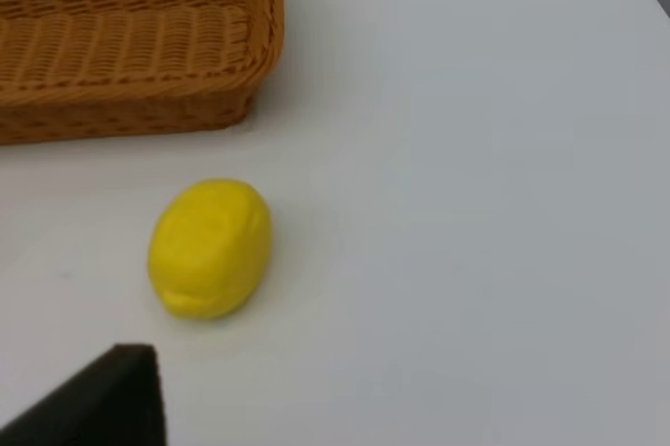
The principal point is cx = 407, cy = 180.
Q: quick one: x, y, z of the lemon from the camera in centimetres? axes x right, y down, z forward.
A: -10.4, 3.5, 40.3
